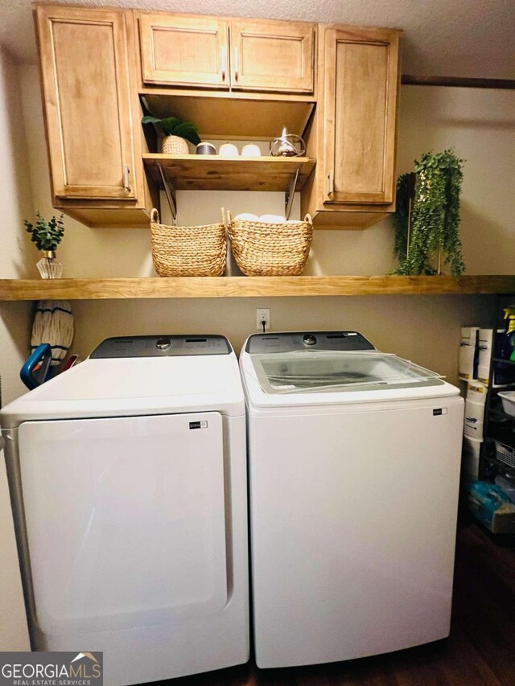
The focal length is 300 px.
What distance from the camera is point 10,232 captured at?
1418 millimetres

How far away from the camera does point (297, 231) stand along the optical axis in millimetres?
1371

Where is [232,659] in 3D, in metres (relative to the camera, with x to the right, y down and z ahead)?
(-0.09, 1.09, 1.02)

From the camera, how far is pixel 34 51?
143 centimetres

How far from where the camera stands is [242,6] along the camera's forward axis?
123 centimetres

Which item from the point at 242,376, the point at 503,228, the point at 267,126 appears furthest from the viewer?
the point at 503,228

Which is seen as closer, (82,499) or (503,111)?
(82,499)

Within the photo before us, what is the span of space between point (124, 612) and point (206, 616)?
10.3 inches

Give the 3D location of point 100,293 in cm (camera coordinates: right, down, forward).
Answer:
(-72, -23, 135)

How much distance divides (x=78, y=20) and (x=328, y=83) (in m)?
1.07

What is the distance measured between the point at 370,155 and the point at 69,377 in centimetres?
163

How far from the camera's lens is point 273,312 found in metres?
1.80

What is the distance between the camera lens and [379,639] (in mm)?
1049

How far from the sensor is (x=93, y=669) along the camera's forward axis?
948 millimetres

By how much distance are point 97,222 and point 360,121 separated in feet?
4.64

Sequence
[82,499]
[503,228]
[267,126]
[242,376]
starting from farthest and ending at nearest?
[503,228], [267,126], [242,376], [82,499]

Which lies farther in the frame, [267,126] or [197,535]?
[267,126]

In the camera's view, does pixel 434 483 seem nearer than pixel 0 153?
Yes

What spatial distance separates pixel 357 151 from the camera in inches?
53.9

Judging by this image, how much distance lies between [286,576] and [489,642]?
0.91m

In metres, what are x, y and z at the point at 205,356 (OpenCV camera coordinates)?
(-0.25, 0.07, 1.44)

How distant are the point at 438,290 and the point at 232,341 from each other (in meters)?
1.14

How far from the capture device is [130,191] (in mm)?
1315
